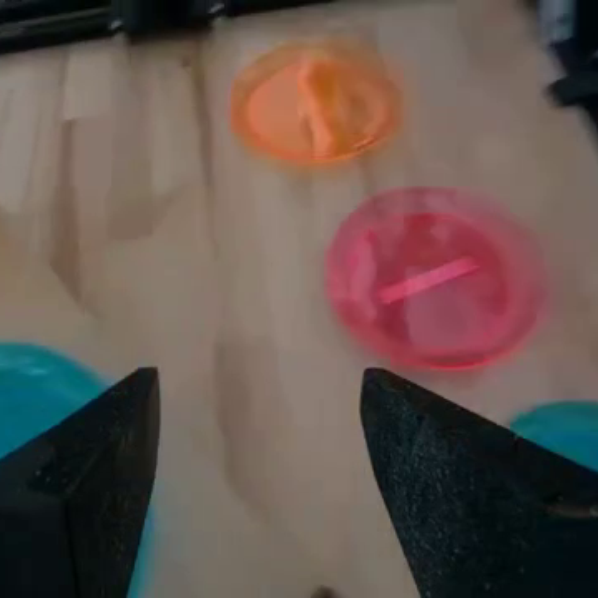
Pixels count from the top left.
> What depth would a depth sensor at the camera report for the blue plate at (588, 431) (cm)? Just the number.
35.1
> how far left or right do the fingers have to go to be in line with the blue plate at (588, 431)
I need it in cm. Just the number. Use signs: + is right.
23.1
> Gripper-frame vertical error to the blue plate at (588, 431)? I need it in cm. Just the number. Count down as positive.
14.2
